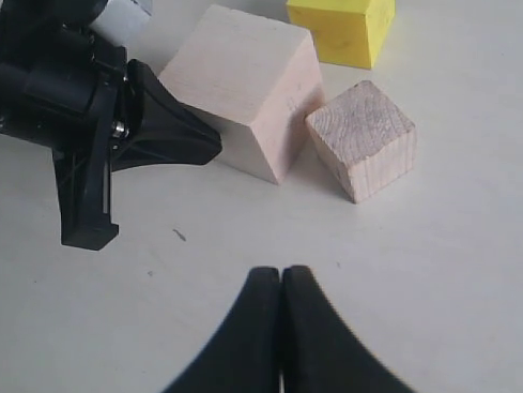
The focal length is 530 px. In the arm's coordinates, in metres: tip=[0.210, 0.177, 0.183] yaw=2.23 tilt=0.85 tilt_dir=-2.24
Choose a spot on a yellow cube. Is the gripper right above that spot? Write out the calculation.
Yellow cube: at (344, 2)
Going straight down, the gripper lands at: (364, 377)
Offset right in the image ~ 0.007 m, ignoring height (the point only appears left of the landing spot because of the viewpoint)
Offset up in the image ~ 0.236 m
Image right, in the arm's axes = (cos(yaw), sin(yaw)) = (cos(2.23), sin(2.23)) = (-0.612, 0.790)
Image up, in the arm's axes = (-sin(yaw), cos(yaw)) = (-0.790, -0.612)
Move = offset right * image right + offset up * image up = 0.007 * (-0.612, 0.790) + 0.236 * (-0.790, -0.612) = (-0.191, -0.139) m
Goal = tip + move = (0.210, 0.177) + (-0.191, -0.139) = (0.019, 0.038) m
Distance to move = sqrt((-0.191)**2 + (-0.139)**2) = 0.236 m
Lined up (within 0.02 m)? 0.236 >= 0.02, so no
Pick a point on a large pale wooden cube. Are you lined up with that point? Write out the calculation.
Large pale wooden cube: at (245, 84)
Going straight down, the gripper lands at: (364, 377)
Offset right in the image ~ -0.055 m
Offset up in the image ~ 0.163 m
Image right, in the arm's axes = (cos(yaw), sin(yaw)) = (cos(2.23), sin(2.23)) = (-0.612, 0.790)
Image up, in the arm's axes = (-sin(yaw), cos(yaw)) = (-0.790, -0.612)
Move = offset right * image right + offset up * image up = -0.055 * (-0.612, 0.790) + 0.163 * (-0.790, -0.612) = (-0.095, -0.143) m
Goal = tip + move = (0.210, 0.177) + (-0.095, -0.143) = (0.115, 0.034) m
Distance to move = sqrt((-0.095)**2 + (-0.143)**2) = 0.172 m
Lined up (within 0.02 m)? 0.172 >= 0.02, so no
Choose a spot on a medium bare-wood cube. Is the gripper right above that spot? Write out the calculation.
Medium bare-wood cube: at (365, 138)
Going straight down, the gripper lands at: (364, 377)
Offset right in the image ~ 0.013 m
Offset up in the image ~ 0.130 m
Image right, in the arm's axes = (cos(yaw), sin(yaw)) = (cos(2.23), sin(2.23)) = (-0.612, 0.790)
Image up, in the arm's axes = (-sin(yaw), cos(yaw)) = (-0.790, -0.612)
Move = offset right * image right + offset up * image up = 0.013 * (-0.612, 0.790) + 0.130 * (-0.790, -0.612) = (-0.111, -0.069) m
Goal = tip + move = (0.210, 0.177) + (-0.111, -0.069) = (0.099, 0.108) m
Distance to move = sqrt((-0.111)**2 + (-0.069)**2) = 0.131 m
Lined up (within 0.02 m)? 0.131 >= 0.02, so no
